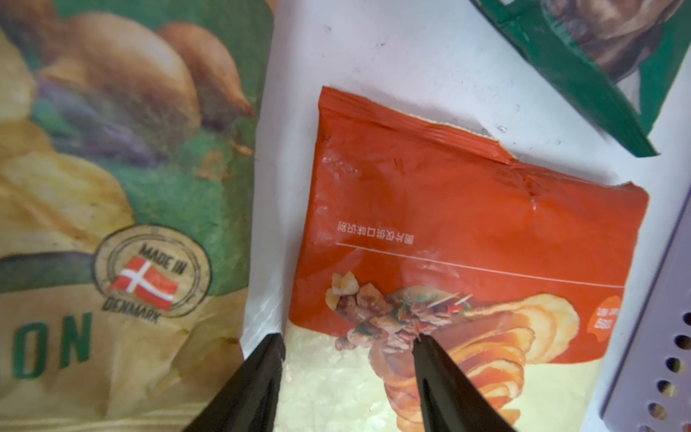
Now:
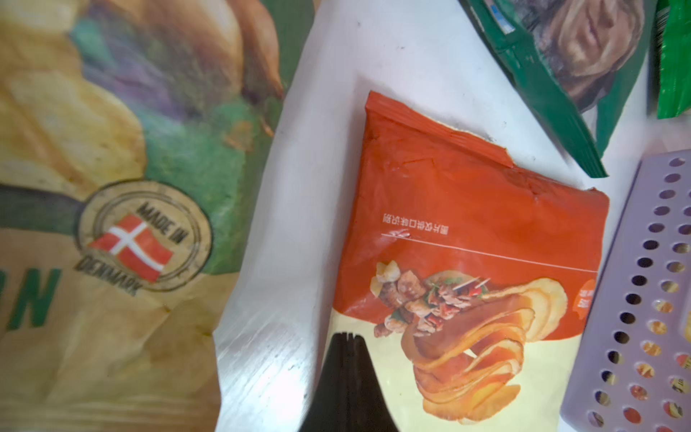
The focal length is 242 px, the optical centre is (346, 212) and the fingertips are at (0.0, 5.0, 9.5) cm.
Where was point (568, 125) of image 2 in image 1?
[599, 100]
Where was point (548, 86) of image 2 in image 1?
[567, 57]
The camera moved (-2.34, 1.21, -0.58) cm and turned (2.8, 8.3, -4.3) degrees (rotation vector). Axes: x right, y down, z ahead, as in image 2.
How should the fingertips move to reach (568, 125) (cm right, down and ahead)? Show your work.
In image 1: (599, 100)
Lens distortion: small
With the camera's turn undone = (599, 100) rotated by (-2.8, -8.3, 4.3) degrees = (537, 142)
Disparity in x = 537 - 568 = -31 px
Pixels from centre = 537 - 346 = 191 px
Depth = (focal length × move right - pixels from centre × move ahead) / disparity = (242 × (-2.34) - 191 × (-0.58)) / (-31) = (-566.28 - (-110.78)) / (-31) = -455.5 / (-31) = 14.7 cm
Right of the camera ≈ 13.5 cm
Down from the camera ≈ -4.9 cm
From the fingertips = (right, down, depth) - fingertips = (13.5, -4.9, 14.7) - (0.0, 5.0, 9.5) = (13.5, -9.9, 5.2) cm
Between the fingers? no
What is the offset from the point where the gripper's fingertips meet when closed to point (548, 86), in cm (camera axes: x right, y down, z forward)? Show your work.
In image 1: (567, 57)
Lens distortion: small
With the camera's turn undone = (567, 57) rotated by (-2.8, -8.3, 4.3) degrees = (514, 102)
Disparity in x = 514 - 548 = -34 px
Pixels from centre = 514 - 346 = 168 px
Depth = (focal length × move right - pixels from centre × move ahead) / disparity = (242 × (-2.34) - 168 × (-0.58)) / (-34) = (-566.28 - (-97.44)) / (-34) = -468.84 / (-34) = 13.8 cm
Right of the camera ≈ 11.6 cm
Down from the camera ≈ -6.8 cm
From the fingertips = (right, down, depth) - fingertips = (11.6, -6.8, 13.8) - (0.0, 5.0, 9.5) = (11.6, -11.8, 4.3) cm
Between the fingers? no
